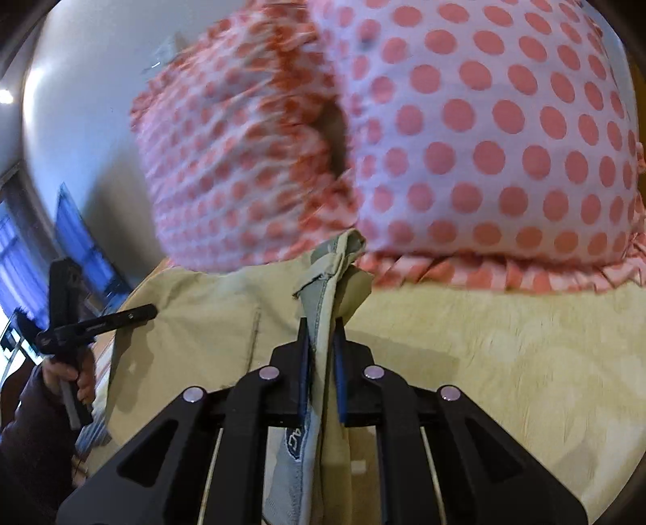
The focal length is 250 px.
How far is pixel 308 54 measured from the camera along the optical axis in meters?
0.24

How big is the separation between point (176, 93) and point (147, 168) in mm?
184

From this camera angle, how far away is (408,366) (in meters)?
0.18

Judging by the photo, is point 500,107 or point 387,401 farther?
point 500,107

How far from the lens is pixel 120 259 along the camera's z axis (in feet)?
3.11

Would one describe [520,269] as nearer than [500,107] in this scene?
No

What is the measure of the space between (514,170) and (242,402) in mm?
228

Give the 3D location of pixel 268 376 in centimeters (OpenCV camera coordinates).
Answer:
(-1.8, 3.7, 7.3)

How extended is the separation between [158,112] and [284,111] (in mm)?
276

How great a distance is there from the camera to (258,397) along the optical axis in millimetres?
64

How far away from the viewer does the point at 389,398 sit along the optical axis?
63 millimetres

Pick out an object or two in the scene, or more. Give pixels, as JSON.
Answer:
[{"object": "printed label", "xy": [295, 440]}, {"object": "pants", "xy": [194, 331]}, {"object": "waistband", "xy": [323, 323]}]

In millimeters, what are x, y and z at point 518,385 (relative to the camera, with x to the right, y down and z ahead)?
(143, 89, 122)

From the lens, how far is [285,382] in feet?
0.24

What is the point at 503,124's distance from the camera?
0.439 feet

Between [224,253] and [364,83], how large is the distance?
1.026 feet

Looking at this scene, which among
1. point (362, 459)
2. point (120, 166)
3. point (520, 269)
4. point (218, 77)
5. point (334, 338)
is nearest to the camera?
point (334, 338)

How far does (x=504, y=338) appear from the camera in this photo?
0.16 metres
